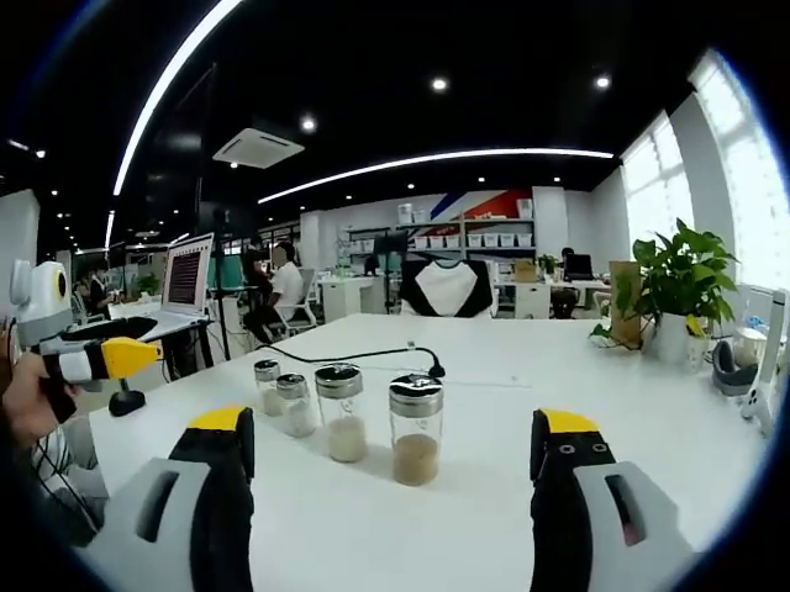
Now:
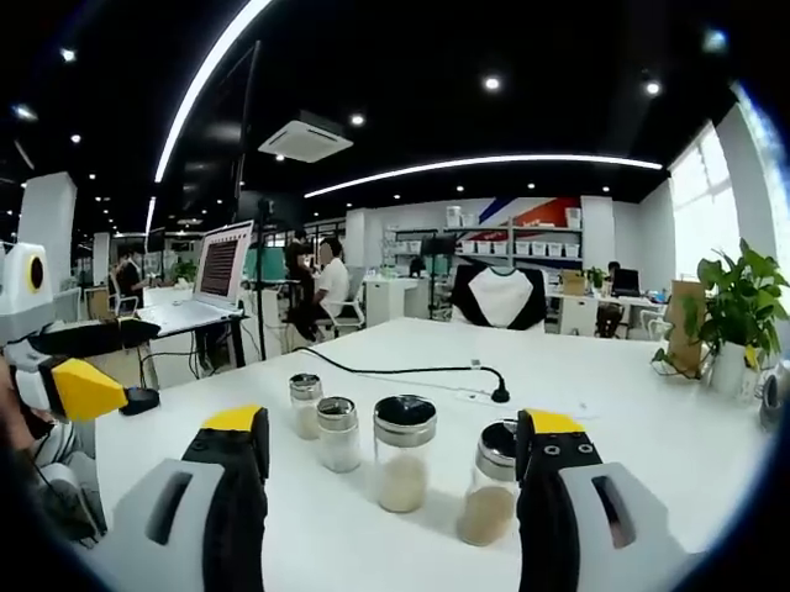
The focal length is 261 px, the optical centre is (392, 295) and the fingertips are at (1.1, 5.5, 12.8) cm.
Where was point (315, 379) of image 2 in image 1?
[275, 364]
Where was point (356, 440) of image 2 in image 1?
[312, 411]
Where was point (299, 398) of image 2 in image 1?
[262, 381]
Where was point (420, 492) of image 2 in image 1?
[366, 447]
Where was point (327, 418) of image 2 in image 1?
[284, 389]
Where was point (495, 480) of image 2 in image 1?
[421, 429]
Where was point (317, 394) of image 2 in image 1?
[277, 374]
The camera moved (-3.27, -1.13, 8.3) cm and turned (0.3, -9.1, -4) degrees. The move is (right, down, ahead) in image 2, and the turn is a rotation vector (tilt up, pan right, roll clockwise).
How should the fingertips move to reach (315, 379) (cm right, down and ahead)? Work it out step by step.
Match in image 1: (275, 364)
Lens distortion: small
With the camera's turn undone = (275, 364) rotated by (-0.3, 9.1, 4) degrees = (317, 355)
Disparity in y = 355 - 379 = -24 px
Pixels from centre = 355 - 295 = 60 px
Depth = (focal length * move down - pixels from centre * move ahead) / disparity = (261 * (-1.13) - 60 * 8.3) / (-24) = (-294.93 - 498) / (-24) = -792.93 / (-24) = 33.0 cm
Right of the camera ≈ -10.5 cm
Down from the camera ≈ 11.4 cm
From the fingertips = (right, down, depth) - fingertips = (-10.5, 11.4, 33.0) - (1.1, 5.5, 12.8) = (-11.6, 5.9, 20.2) cm
Between the fingers? no
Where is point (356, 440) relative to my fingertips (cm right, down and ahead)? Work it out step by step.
Match in image 1: (312, 411)
Lens distortion: too large to triangulate
Depth ≈ 26.1 cm
Right of the camera ≈ -4.2 cm
Down from the camera ≈ 16.6 cm
From the fingertips = (right, down, depth) - fingertips = (-4.2, 16.6, 26.1) - (1.1, 5.5, 12.8) = (-5.3, 11.1, 13.3) cm
Between the fingers? no
